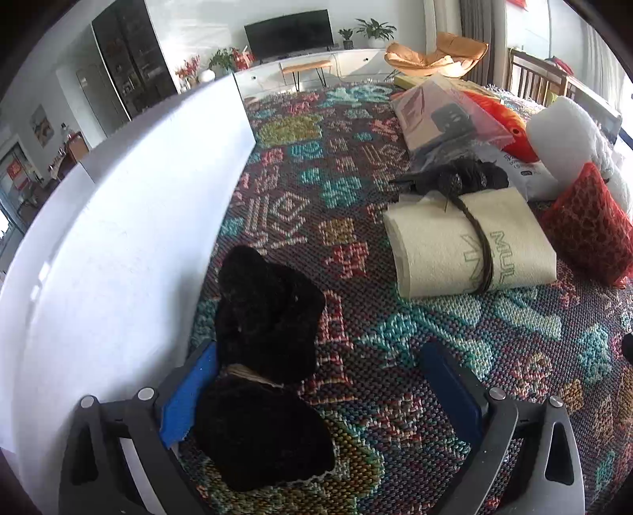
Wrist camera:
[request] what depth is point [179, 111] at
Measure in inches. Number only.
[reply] 4.5
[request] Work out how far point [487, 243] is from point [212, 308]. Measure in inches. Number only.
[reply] 6.4
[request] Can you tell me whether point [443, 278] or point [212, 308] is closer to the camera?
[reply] point [443, 278]
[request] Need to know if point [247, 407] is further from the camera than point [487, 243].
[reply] No.
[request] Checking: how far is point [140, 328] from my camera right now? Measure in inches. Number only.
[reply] 3.6
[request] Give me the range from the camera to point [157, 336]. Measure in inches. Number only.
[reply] 4.1
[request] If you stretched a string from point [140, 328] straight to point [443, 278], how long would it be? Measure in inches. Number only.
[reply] 5.8
